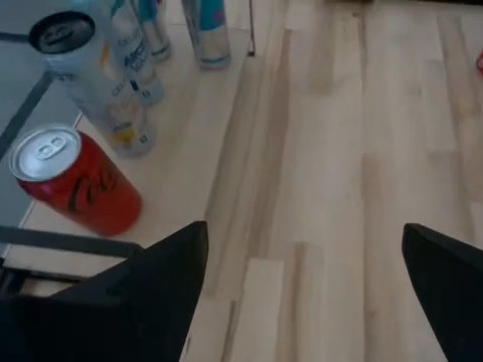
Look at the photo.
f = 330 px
(1) wrist cam: the silver can seen at [66, 39] above or below the jaws' center line, how far
Answer in millimeters. Number only. Positive means up.
Solution: 77
(2) In the approach direction, what's the distance between the fingertips and the red can seen at [66, 174]? Answer in millimeters. Number only.
Solution: 140
(3) Distance from the end of the fingers to the slim blue-and-silver can seen at [214, 23], please. Answer in millimeters. Number only.
Solution: 387
(4) In order to align with the silver can seen at [66, 39], should the arm translate left or right?
Solution: left
(5) Would the gripper still be short of the silver can seen at [66, 39] after advancing 100 millimeters in the direction it points?
Solution: Yes.
